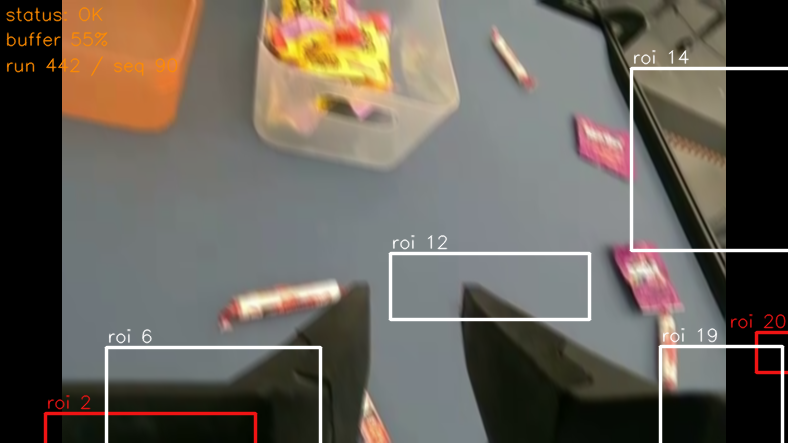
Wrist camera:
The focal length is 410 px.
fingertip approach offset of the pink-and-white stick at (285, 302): 12.1cm
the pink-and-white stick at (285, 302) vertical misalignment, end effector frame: 7.4cm down
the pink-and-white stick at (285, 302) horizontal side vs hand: Left
